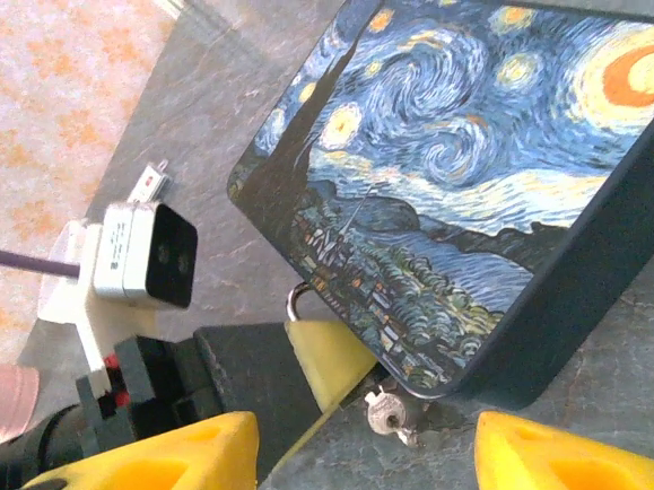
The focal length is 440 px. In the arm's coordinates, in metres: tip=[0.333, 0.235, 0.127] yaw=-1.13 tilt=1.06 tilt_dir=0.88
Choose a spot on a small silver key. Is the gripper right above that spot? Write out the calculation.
Small silver key: pixel (387, 416)
Going straight down, the gripper lands at: (447, 444)
Gap right in the image ≈ -0.047 m
Gap up in the image ≈ 0.015 m
Image right, in the arm's axes = (cos(yaw), sin(yaw)) = (cos(-1.13), sin(-1.13)) = (0.427, -0.904)
Image up, in the arm's axes = (-sin(yaw), cos(yaw)) = (0.904, 0.427)
Move = gap right × image right + gap up × image up = -0.047 × (0.427, -0.904) + 0.015 × (0.904, 0.427) = (-0.007, 0.049) m
New position = tip + move = (0.333, 0.235) + (-0.007, 0.049) = (0.326, 0.284) m
Distance to move = √((-0.007)² + 0.049²) = 0.049 m
Lined up (within 0.02 m)? 0.049 ≥ 0.02, so no
